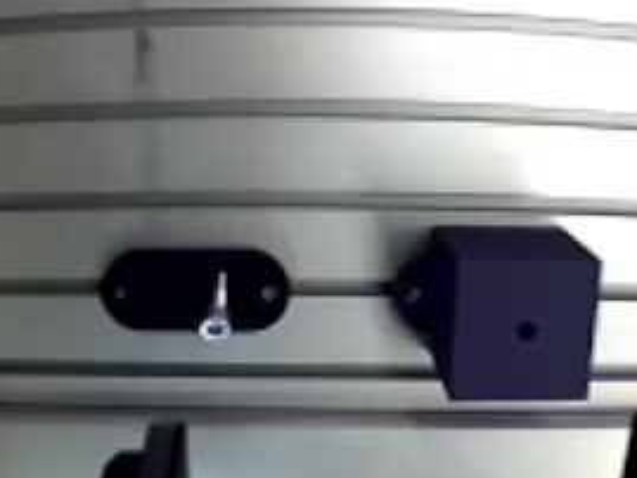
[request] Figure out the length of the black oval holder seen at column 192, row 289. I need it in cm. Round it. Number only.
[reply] 11
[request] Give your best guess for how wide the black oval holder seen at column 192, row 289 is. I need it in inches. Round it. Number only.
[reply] 2
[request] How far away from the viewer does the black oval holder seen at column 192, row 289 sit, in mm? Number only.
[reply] 495
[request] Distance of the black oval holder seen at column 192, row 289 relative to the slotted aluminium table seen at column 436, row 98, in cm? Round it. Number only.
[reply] 17
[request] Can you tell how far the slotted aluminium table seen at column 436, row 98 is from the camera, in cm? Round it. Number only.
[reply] 47
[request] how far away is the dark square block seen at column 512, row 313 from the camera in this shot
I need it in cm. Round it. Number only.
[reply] 43
